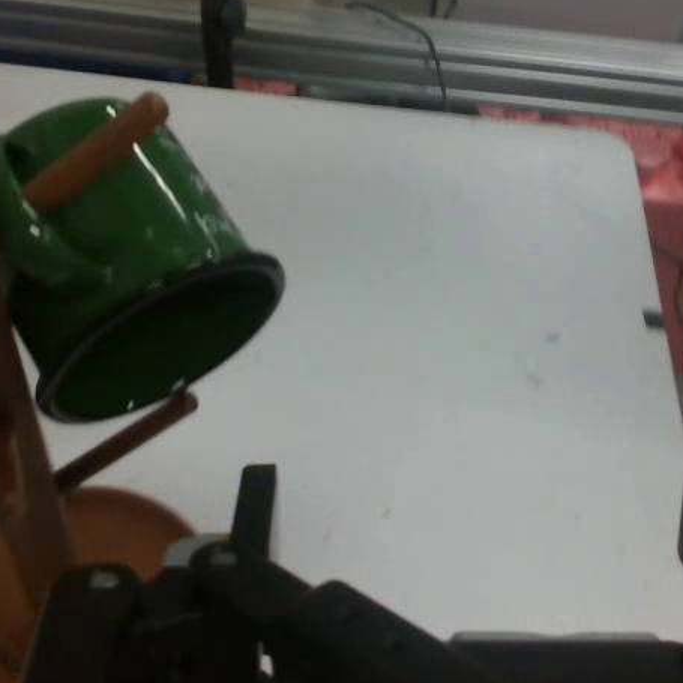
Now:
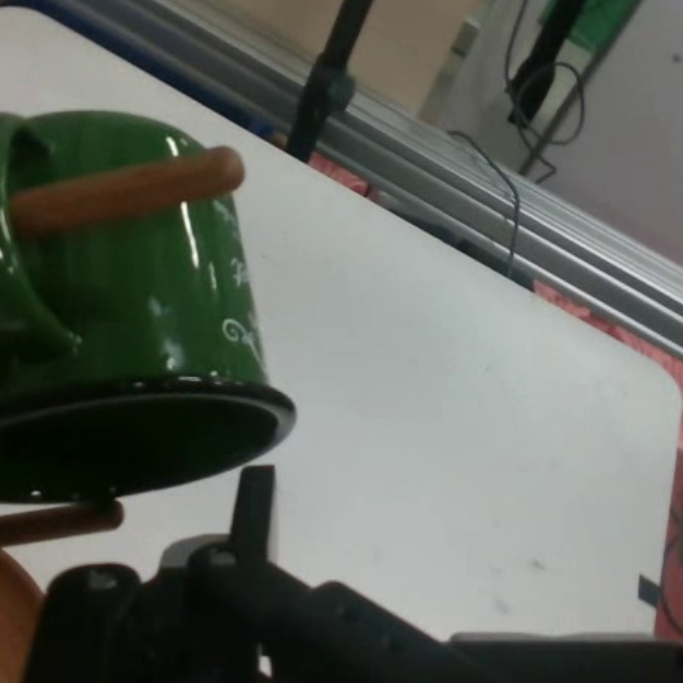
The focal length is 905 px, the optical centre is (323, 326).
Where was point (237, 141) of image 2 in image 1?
[162, 90]
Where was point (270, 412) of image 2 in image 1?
[262, 271]
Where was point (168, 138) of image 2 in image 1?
[107, 107]
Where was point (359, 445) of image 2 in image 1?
[371, 302]
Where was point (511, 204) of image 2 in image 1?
[425, 47]
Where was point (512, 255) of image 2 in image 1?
[445, 91]
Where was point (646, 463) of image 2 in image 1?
[617, 218]
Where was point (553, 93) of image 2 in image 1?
out of view
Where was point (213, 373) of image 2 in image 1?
[207, 256]
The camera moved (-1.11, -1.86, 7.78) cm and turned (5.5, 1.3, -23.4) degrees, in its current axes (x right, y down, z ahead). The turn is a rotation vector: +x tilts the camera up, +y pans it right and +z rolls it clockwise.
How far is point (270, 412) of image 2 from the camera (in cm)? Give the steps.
Same point in image 1: (262, 271)
Lens distortion: small
Without the rotation = (262, 271) rotated by (-5.5, -1.3, 23.4) degrees = (251, 332)
Shift in y = 332 - 412 = -80 px
Pixels from centre = 332 - 326 = 6 px
Depth = (focal length * move down - pixels from centre * move ahead) / shift = (905 * (-1.86) - 6 * 7.78) / (-80) = (-1683.3 - 46.68) / (-80) = -1729.98 / (-80) = 21.6 cm
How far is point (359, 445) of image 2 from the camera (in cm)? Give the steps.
Same point in image 1: (371, 302)
Lens distortion: small
Without the rotation = (371, 302) rotated by (-5.5, -1.3, 23.4) degrees = (339, 404)
Shift in y = 404 - 445 = -41 px
Pixels from centre = 404 - 326 = 78 px
Depth = (focal length * move down - pixels from centre * move ahead) / shift = (905 * (-1.86) - 78 * 7.78) / (-41) = (-1683.3 - 606.84) / (-41) = -2290.14 / (-41) = 55.9 cm
